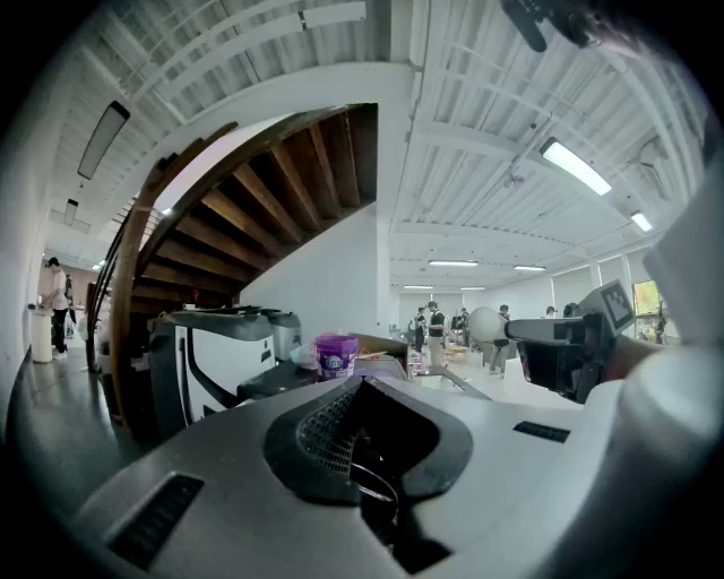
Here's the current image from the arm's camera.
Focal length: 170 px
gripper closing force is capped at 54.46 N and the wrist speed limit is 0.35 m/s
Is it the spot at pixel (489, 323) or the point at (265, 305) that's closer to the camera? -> the spot at pixel (489, 323)
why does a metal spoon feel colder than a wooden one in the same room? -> metal conducts heat away from your hand faster than wood does.
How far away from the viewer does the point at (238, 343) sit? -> 674 millimeters
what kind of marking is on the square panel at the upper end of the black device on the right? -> a black and white blocky pattern
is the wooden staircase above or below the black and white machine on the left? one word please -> above
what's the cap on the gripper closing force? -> the gripper closing force is capped at 54.46 N.
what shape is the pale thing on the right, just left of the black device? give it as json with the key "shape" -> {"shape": "round"}
